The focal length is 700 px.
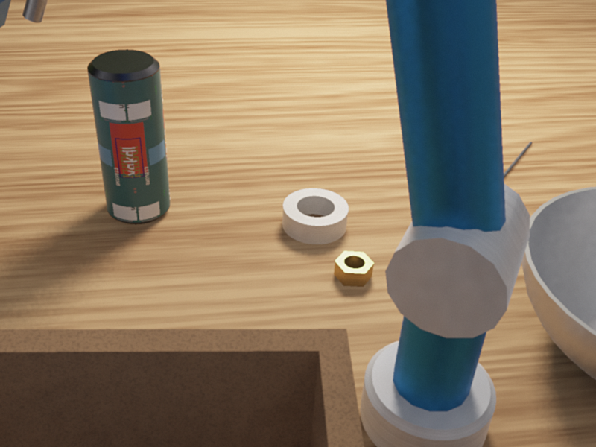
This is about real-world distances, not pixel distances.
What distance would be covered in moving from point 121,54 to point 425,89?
1.020ft

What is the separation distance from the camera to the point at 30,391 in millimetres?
246

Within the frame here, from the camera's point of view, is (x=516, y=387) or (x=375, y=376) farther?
(x=516, y=387)

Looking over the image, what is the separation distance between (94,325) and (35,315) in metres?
0.044

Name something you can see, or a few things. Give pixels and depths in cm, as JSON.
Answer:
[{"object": "nut", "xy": [353, 269], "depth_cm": 52.3}, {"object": "can", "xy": [130, 134], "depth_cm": 52.6}]

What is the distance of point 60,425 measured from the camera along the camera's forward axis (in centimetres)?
25.8

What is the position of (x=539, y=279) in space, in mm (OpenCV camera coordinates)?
(149, 34, 432)

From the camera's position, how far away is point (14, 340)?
0.239 meters

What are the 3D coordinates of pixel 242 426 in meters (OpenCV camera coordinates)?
(-0.021, 0.076, 0.263)

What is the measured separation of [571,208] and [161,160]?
0.318 m

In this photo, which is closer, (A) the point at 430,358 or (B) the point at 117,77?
(A) the point at 430,358

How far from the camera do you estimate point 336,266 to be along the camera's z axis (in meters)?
0.531

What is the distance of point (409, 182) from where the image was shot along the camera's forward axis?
0.328 m

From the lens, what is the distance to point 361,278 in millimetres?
523

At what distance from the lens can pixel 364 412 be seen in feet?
1.357

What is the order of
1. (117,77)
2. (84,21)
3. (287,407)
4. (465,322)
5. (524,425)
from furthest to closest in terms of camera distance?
(84,21) > (117,77) > (524,425) > (465,322) > (287,407)

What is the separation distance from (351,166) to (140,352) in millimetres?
456

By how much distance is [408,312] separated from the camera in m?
0.346
